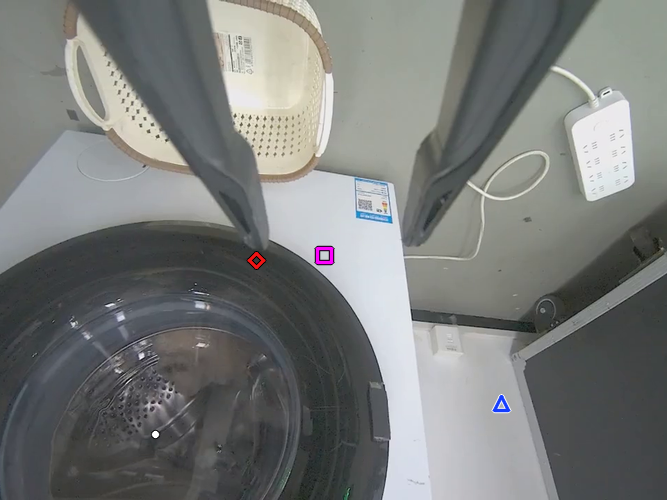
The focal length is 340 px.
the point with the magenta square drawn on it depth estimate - 0.543 metres
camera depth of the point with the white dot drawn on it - 0.385 metres
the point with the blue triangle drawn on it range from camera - 1.076 metres
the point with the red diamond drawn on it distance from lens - 0.464 metres
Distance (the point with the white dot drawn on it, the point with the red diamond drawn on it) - 0.241 metres
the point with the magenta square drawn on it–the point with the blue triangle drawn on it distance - 0.914 metres
